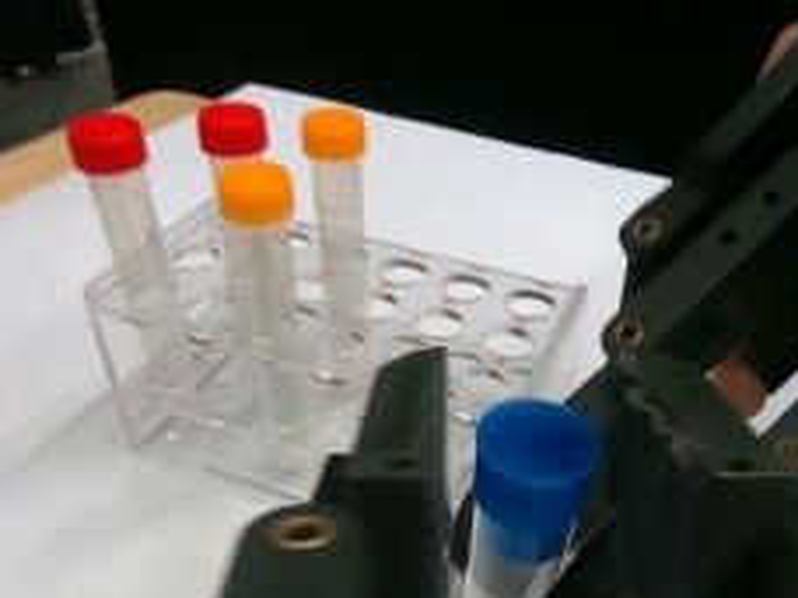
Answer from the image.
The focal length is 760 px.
| the blue-capped test tube at (537, 435) observed depth | 10.4 cm |
| the orange cap at (253, 187) camera range | 21.0 cm |
| the orange cap at (253, 187) width, estimated | 2.0 cm |
